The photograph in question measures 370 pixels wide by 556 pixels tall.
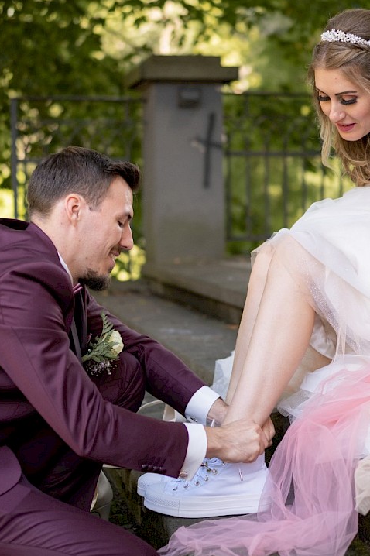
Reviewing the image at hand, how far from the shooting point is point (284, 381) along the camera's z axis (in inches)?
121

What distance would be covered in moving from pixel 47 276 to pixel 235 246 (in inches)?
313

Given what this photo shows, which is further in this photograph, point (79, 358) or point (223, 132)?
point (223, 132)

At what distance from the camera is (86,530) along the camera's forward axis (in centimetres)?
269

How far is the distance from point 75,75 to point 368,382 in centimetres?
703

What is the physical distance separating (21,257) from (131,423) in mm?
541

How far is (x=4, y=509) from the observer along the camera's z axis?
2669mm

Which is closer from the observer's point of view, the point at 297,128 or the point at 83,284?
the point at 83,284

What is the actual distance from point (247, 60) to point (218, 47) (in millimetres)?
3047

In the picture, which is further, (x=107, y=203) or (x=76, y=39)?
(x=76, y=39)

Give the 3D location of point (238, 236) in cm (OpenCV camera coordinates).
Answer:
(48, -37, 882)

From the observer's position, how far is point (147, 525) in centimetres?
346

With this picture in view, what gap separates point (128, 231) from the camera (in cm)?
299

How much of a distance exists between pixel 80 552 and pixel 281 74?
15.1 meters

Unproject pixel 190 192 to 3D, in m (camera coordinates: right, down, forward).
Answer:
(0.05, -0.69, 7.92)

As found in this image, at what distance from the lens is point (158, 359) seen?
11.2ft

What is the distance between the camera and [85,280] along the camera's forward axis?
2.99 meters

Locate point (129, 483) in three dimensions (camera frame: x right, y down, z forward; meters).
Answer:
(-0.22, 0.81, 3.94)

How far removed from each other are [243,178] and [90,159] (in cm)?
999

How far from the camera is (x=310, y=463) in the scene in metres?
2.86

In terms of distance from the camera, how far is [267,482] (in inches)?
117
